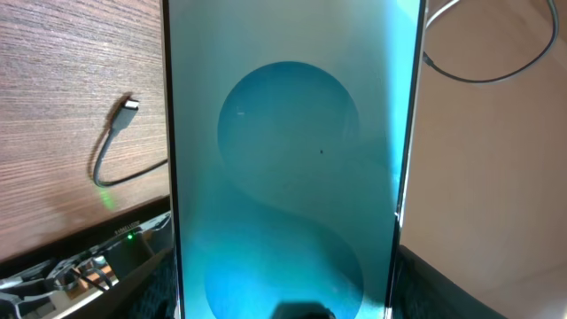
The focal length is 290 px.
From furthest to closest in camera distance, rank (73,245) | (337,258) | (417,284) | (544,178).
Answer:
(544,178), (73,245), (337,258), (417,284)

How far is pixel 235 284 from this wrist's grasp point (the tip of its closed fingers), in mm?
16

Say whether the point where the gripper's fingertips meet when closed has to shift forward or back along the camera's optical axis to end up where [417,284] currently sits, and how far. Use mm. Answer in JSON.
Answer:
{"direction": "back", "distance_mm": 27}

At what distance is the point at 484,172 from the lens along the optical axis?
2.240 ft

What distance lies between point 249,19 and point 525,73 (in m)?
0.759

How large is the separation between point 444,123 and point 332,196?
0.715 metres

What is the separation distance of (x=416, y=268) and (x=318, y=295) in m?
0.034

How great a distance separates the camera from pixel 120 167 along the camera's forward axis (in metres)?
0.296

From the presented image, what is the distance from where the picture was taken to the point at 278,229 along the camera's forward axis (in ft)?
0.291

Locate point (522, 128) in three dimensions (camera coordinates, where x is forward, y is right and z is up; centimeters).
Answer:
(63.3, 53.0, 7.2)

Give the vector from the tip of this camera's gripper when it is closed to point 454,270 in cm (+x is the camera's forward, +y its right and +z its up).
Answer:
(67.2, 46.1, -26.4)

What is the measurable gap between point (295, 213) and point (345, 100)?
3.6 cm

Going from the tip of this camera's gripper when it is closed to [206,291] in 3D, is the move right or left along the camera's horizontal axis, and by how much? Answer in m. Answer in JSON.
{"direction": "left", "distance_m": 0.024}

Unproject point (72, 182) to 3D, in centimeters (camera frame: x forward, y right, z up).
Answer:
(26.0, -19.4, -2.1)

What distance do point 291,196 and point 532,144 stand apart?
2.558 feet

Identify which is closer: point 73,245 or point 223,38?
point 223,38

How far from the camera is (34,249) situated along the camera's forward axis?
13.51 inches

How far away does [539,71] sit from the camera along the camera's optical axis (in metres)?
0.596

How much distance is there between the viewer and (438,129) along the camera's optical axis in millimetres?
698

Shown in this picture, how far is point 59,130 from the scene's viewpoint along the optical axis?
18.7cm

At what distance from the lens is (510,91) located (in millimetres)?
624

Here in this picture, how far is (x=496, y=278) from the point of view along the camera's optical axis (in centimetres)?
73.5

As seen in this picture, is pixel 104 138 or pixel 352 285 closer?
pixel 352 285

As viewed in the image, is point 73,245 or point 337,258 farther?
point 73,245

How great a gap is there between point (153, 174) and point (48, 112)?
0.218m

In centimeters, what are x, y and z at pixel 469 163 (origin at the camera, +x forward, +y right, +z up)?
(69.0, 45.0, -0.7)

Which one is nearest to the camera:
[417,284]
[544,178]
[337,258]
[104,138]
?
[417,284]
